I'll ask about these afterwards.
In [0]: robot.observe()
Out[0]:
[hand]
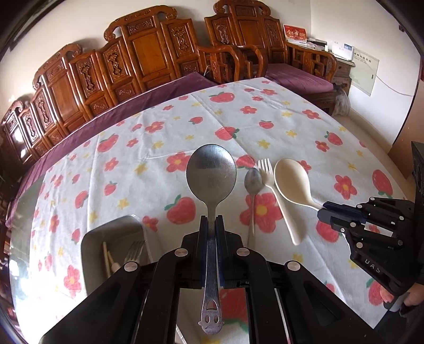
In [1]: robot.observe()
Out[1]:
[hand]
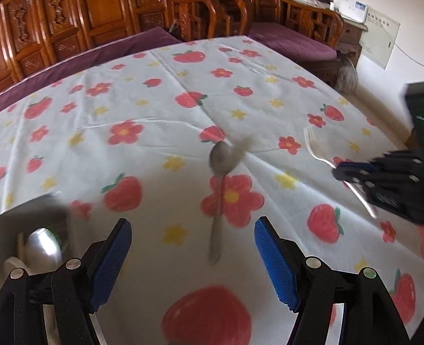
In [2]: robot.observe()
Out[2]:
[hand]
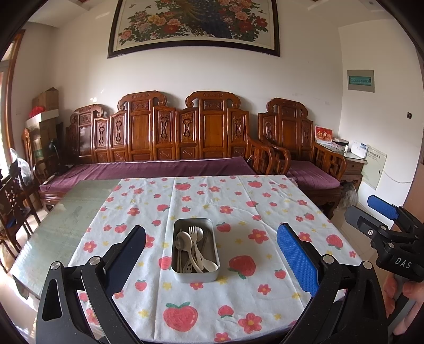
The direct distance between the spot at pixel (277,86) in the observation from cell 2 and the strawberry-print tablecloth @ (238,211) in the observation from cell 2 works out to 146.0 centimeters.
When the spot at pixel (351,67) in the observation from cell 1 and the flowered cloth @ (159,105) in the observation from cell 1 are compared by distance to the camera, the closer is the flowered cloth @ (159,105) in the observation from cell 1.
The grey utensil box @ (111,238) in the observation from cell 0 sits 21.7 centimeters from the camera.
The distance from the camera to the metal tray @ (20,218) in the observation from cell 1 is 15.8 centimeters.
